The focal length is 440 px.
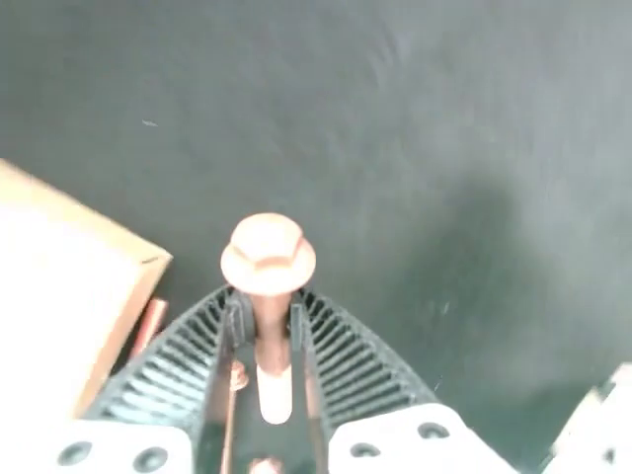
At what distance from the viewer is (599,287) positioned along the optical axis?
238mm

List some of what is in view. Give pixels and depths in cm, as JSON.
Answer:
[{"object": "bolt", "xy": [267, 257], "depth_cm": 10.9}]

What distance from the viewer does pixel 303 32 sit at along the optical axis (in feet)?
0.864

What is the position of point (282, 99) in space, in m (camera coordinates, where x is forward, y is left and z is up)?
(0.263, 0.021, 0.079)

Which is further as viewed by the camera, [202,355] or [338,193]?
[338,193]

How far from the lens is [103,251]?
270 millimetres

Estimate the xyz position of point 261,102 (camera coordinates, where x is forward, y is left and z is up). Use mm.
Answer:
(265, 34, 78)

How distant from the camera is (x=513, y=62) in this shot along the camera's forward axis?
248 mm

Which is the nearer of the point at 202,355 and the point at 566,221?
the point at 202,355

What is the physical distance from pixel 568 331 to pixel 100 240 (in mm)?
271

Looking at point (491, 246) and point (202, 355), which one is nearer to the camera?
point (202, 355)

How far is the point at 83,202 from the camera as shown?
0.900 ft

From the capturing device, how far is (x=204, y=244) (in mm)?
264

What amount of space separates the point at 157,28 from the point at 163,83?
35 millimetres

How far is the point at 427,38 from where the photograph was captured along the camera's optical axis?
0.834ft

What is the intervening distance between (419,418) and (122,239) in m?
0.235

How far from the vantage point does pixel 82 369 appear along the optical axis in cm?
26.5

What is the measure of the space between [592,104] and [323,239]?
16.3 centimetres
